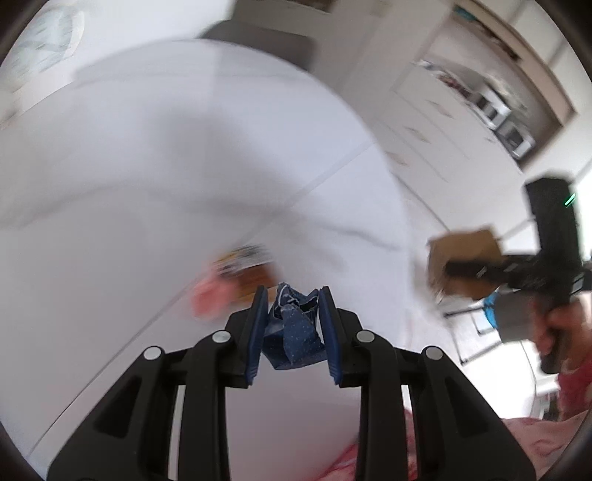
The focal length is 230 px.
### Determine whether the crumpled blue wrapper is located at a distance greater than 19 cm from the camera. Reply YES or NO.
NO

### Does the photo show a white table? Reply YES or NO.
YES

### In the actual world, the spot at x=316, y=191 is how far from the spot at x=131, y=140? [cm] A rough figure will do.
My estimate is 32 cm.

